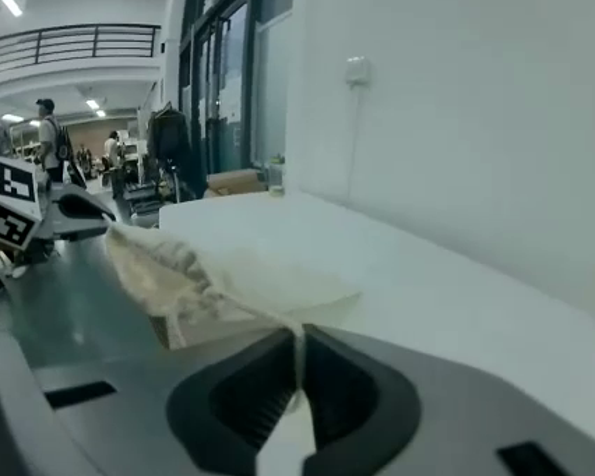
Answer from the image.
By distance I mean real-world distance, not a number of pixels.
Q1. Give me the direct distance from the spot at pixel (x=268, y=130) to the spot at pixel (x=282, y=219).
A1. 1.298 m

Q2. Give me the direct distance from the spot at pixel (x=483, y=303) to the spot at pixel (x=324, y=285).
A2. 0.310 m

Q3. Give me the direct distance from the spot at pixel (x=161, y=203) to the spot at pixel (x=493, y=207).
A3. 1.685 m

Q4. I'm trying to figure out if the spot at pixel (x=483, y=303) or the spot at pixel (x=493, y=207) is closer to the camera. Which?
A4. the spot at pixel (x=483, y=303)

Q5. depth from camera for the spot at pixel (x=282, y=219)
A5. 0.626 m

